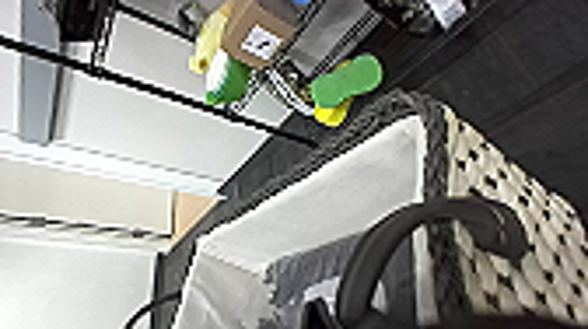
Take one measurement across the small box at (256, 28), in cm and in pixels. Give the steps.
Actual size ~ 15.1 cm
Edge pixels: (229, 18), (288, 41)
Size in the image = sqrt((288 - 229)**2 + (41 - 18)**2) = 63 px
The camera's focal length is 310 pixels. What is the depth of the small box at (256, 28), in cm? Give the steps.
Depth = focal length * actual size / size in the image = 310 * 15.1 / 63 = 74.3 cm
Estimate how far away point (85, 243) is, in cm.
270.4
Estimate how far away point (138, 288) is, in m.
2.886
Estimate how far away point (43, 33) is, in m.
1.082
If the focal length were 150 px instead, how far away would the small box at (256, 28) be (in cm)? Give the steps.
Depth = focal length * actual size / size in the image = 150 * 15.1 / 63 = 36.0 cm
